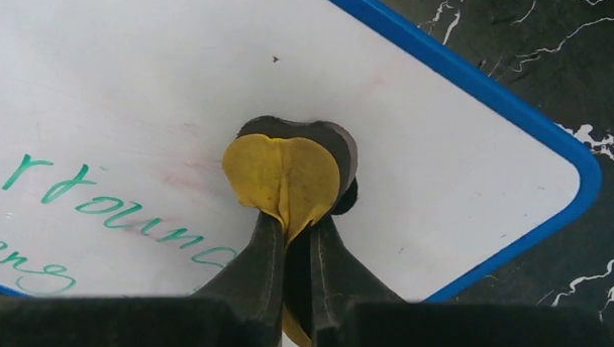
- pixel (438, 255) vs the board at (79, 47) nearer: The board at (79, 47)
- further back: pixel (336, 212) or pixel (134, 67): Pixel (336, 212)
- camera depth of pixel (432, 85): 5 inches
